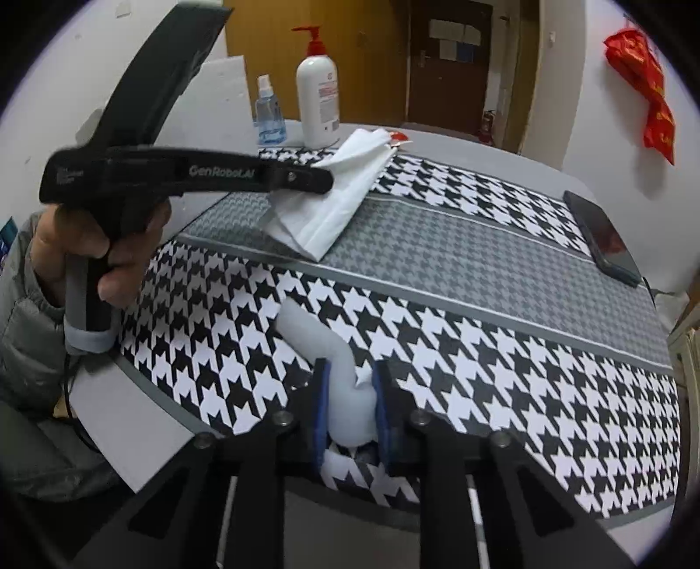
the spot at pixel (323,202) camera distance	18.3 centimeters
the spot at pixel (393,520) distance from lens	8.7 centimeters
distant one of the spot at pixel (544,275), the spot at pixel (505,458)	The spot at pixel (544,275)
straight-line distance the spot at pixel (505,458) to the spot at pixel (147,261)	19.1 centimeters
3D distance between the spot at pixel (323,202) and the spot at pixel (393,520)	19.6 centimeters
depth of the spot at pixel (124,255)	10.7 centimeters
